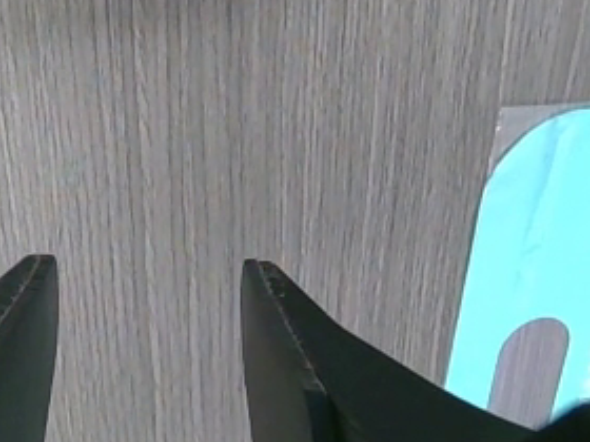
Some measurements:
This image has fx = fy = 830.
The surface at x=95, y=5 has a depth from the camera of 22.5 cm.
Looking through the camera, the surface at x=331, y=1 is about 24.9 cm away.
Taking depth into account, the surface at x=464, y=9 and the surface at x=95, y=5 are 11.6 cm apart.
